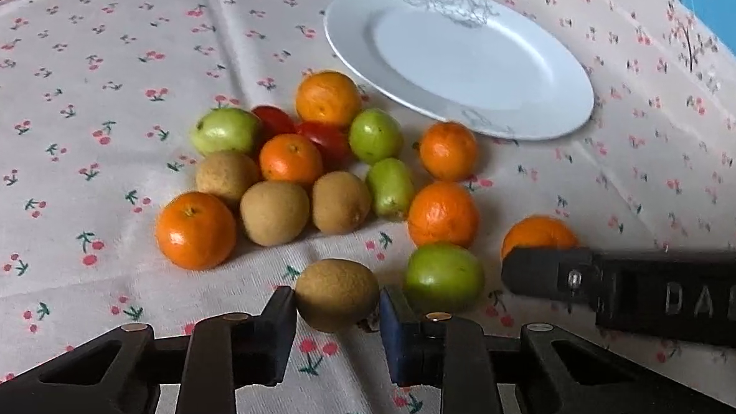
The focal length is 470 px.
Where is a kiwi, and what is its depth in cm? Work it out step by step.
Position in the image: (336, 293)
Edges: (322, 259), (351, 325)
Apparent size = √((351 - 322)² + (325 - 259)²) = 72 px
Real size ≈ 2.4 cm
Distance = focal length · real size / apparent size = 470 · 2.4 / 72 = 15.7 cm
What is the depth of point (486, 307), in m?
0.191
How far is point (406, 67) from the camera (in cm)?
30.4
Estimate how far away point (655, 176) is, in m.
0.268
